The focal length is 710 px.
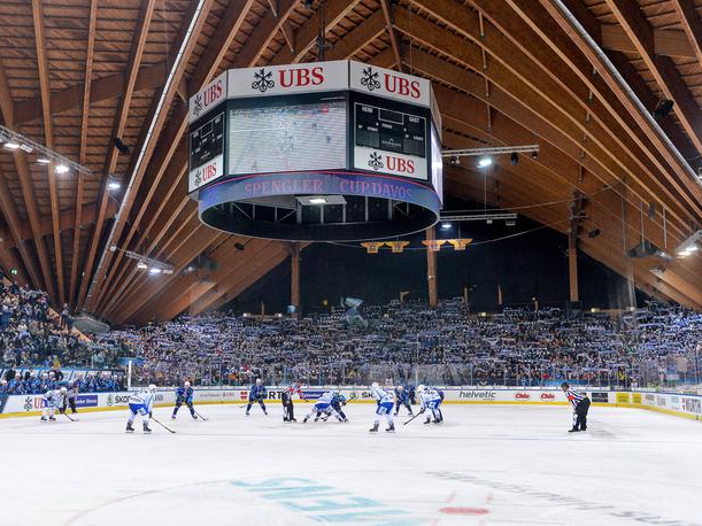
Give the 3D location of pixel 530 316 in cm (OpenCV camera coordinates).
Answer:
(1130, 337, 4440)

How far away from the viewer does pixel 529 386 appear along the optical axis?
1369 inches

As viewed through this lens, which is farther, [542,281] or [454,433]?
[542,281]

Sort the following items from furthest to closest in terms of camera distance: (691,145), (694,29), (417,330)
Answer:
(417,330)
(691,145)
(694,29)

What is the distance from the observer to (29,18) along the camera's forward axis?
2007cm

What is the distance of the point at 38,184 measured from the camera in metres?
30.0

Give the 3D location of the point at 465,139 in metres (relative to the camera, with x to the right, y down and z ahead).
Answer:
(5.91, -6.35, 36.22)

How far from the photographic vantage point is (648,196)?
94.8ft

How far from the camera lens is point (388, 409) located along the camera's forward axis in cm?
1871

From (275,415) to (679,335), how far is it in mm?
22380

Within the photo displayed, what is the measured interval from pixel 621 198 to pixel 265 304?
27.8 metres

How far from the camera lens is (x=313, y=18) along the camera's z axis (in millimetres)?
23461

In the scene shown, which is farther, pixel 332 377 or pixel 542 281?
pixel 542 281

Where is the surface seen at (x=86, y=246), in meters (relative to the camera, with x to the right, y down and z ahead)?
(-13.19, -0.83, 35.26)

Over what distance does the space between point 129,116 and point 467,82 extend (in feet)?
41.7

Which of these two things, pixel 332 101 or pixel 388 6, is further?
pixel 388 6

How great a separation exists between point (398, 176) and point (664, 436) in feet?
31.1

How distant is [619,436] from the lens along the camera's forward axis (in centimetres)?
1746

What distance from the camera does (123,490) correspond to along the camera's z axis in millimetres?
8884

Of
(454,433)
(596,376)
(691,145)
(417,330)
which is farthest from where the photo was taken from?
(417,330)

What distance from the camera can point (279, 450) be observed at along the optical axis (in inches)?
547

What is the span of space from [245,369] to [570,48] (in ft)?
82.0

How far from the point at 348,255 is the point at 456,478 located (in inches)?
1650
